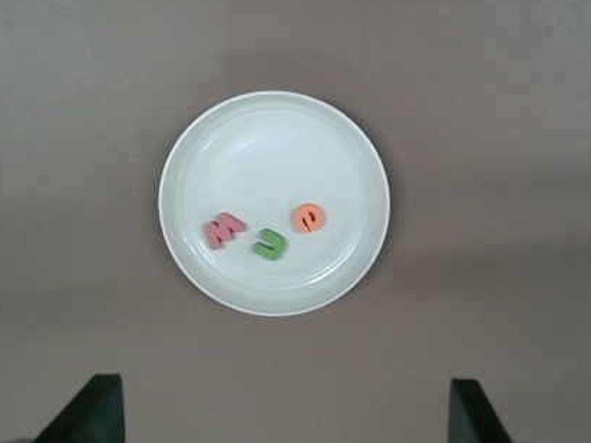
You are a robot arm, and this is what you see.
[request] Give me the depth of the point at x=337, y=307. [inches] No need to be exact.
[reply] I'd estimate 21 inches.
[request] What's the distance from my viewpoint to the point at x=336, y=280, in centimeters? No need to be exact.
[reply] Maybe 50 centimeters.
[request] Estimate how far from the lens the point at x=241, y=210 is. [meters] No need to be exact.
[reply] Close to 0.50 meters.
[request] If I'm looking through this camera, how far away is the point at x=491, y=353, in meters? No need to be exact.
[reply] The point at x=491, y=353 sits about 0.53 meters away.
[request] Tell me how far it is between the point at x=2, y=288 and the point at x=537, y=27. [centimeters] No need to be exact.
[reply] Straight line: 54 centimeters.
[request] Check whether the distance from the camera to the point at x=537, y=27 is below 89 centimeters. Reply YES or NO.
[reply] YES
